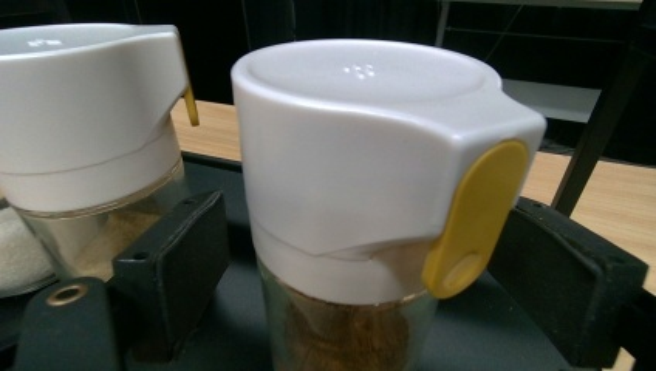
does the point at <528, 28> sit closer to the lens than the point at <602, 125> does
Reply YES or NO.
NO.

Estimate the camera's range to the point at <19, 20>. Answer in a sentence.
Looking through the camera, the point at <19, 20> is about 9.7 inches away.

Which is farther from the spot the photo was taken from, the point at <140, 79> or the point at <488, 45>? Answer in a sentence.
Looking at the point at <140, 79> and the point at <488, 45>, the one further back is the point at <488, 45>.

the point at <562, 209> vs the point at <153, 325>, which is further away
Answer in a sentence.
Measured from the camera, the farther of the point at <562, 209> and the point at <153, 325> is the point at <562, 209>.

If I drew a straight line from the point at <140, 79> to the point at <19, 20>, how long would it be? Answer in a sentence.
The distance of the point at <140, 79> from the point at <19, 20> is about 9.2 inches.

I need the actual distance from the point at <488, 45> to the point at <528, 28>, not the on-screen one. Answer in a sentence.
The distance from the point at <488, 45> to the point at <528, 28> is 6.6 inches.

